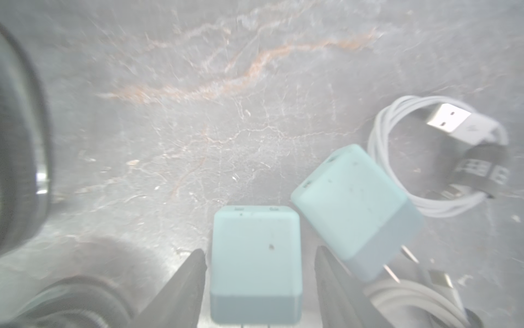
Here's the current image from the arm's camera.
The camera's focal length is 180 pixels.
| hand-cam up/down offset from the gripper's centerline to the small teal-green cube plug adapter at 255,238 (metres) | up by 0.02 |
